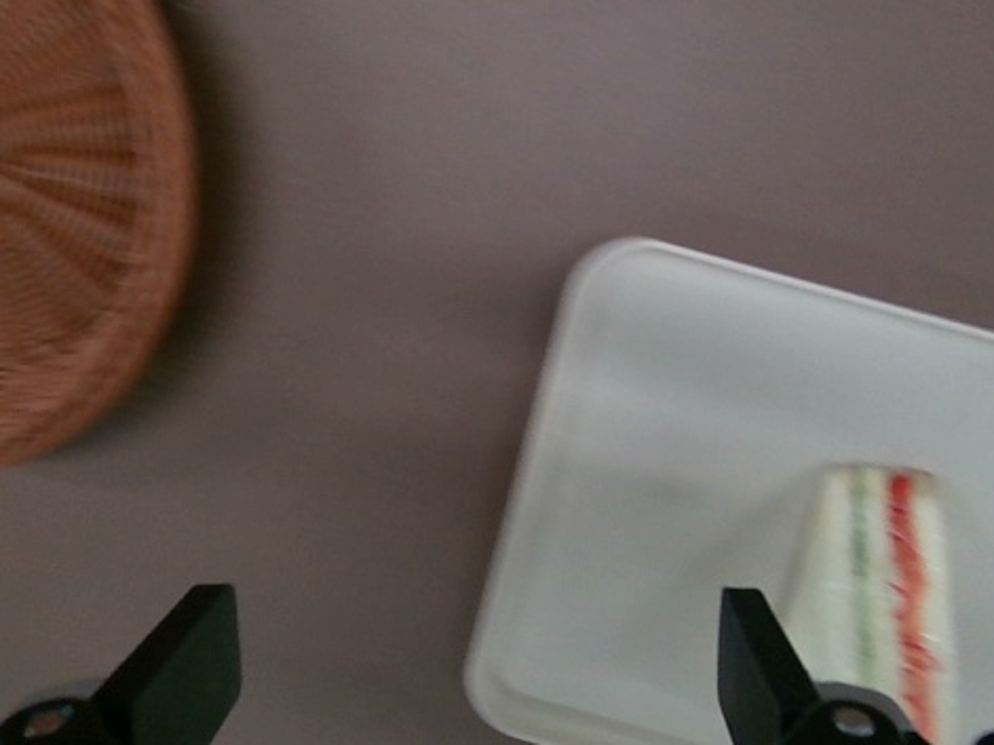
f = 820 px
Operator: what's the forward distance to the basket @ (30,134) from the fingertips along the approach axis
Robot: 23.3 cm more.
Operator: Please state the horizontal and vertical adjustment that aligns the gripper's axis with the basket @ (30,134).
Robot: Shift 22.4 cm to the left and 10.8 cm up.
